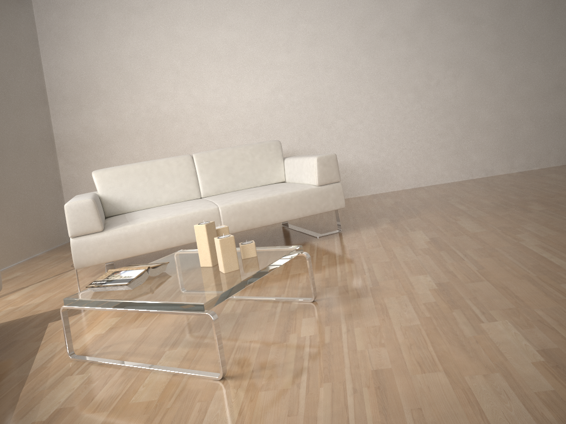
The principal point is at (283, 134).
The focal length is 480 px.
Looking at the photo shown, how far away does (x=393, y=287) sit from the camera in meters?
2.16

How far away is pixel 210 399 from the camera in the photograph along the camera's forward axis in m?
1.46

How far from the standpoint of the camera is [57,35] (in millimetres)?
5401

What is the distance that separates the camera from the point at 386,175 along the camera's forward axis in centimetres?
509

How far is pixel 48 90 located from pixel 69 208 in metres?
3.11

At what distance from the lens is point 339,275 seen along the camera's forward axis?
8.10ft

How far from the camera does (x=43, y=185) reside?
16.6 ft

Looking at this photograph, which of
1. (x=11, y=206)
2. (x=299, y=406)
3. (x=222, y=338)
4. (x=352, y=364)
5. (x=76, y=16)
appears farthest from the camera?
(x=76, y=16)

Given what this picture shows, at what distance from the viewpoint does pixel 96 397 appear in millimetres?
1591

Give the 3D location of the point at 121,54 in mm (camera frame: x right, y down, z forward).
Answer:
(-1783, -880, 5337)

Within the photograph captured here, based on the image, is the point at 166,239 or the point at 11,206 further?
the point at 11,206

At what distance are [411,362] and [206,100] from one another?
412cm

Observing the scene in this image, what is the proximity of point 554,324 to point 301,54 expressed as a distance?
3.94 meters

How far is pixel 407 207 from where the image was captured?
13.3ft

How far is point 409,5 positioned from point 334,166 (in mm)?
2506

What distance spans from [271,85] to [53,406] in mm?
3933

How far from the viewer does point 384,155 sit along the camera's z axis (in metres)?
5.09

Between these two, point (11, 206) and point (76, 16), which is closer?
point (11, 206)

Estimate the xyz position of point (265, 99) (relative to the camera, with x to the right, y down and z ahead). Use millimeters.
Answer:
(-187, -377, 5202)

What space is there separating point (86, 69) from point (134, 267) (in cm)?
386

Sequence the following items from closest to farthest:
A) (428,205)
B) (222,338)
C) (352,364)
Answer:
(352,364)
(222,338)
(428,205)

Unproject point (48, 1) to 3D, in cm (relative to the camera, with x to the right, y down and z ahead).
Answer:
(-262, -149, 541)

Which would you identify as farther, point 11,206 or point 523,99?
point 523,99
